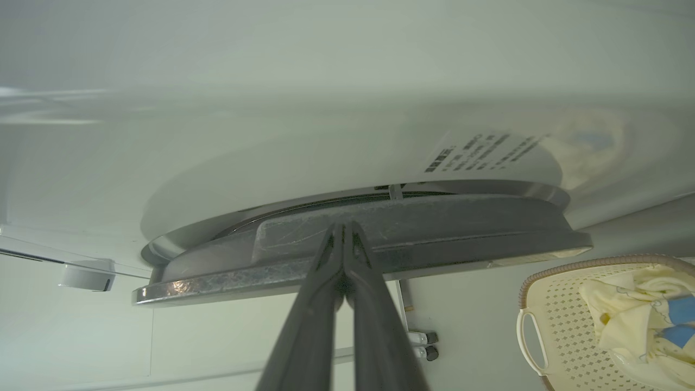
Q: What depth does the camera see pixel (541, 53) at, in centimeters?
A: About 8.5 cm from the camera.
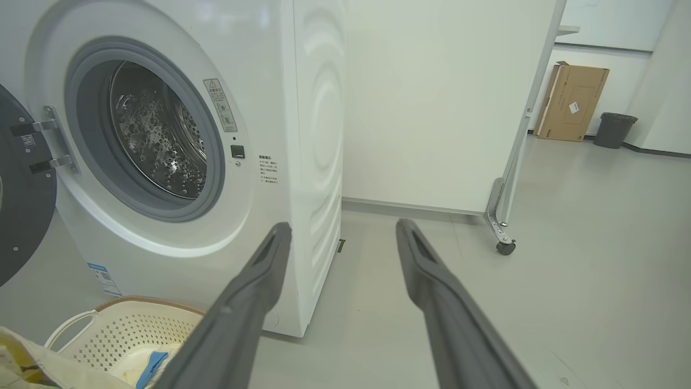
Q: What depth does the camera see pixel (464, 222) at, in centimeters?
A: About 118.0 cm from the camera.
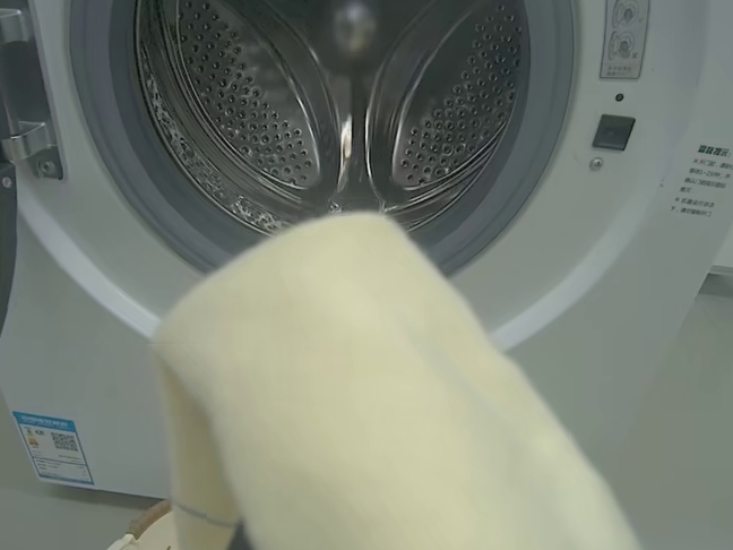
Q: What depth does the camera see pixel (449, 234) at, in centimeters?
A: About 42.1 cm from the camera.
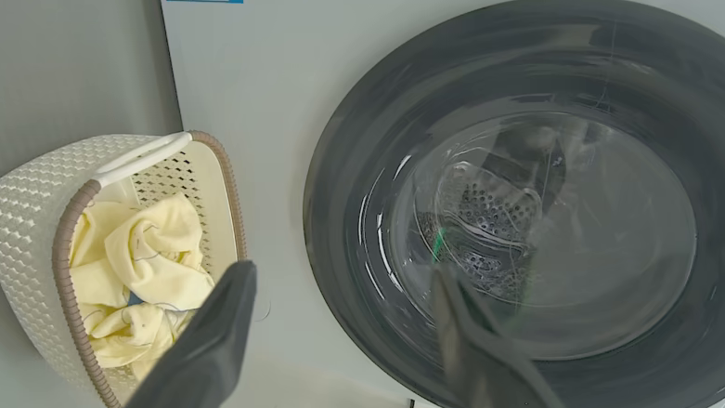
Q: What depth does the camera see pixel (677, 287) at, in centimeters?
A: About 47.1 cm from the camera.
